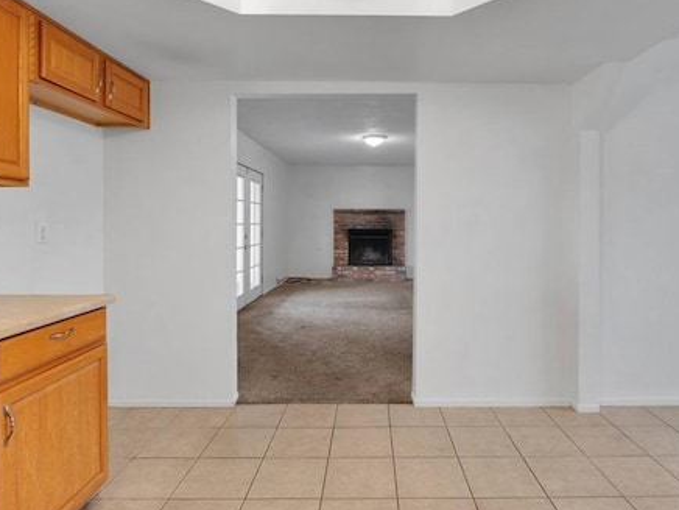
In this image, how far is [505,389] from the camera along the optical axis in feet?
10.4

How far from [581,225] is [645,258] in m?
0.52

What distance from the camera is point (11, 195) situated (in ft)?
8.26

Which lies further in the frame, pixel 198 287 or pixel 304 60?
pixel 198 287

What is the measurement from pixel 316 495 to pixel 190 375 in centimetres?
140

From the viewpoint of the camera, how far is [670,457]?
8.02 feet

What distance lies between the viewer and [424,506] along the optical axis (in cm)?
212

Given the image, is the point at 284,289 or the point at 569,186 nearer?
the point at 569,186

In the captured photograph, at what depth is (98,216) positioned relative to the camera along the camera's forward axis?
3207mm

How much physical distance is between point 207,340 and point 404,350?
195cm

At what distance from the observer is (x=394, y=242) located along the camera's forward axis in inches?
367

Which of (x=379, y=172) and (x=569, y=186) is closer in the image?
(x=569, y=186)

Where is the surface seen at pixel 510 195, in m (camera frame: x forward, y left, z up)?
(3.07, -1.15, 0.40)

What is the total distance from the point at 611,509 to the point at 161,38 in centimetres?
303

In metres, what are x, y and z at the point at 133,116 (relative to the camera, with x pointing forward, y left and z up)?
(2.94, 1.25, 0.85)

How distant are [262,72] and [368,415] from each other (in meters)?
2.25

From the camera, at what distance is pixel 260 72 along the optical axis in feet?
9.53

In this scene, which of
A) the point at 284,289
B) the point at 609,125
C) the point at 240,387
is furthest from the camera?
the point at 284,289

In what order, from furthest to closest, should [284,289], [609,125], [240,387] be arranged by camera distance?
[284,289], [240,387], [609,125]

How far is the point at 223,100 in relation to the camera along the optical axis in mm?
3131

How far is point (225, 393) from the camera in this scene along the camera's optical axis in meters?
3.28

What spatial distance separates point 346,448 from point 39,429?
1.46 metres

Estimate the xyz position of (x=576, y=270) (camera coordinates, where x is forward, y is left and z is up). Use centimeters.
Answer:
(298, -155, -10)
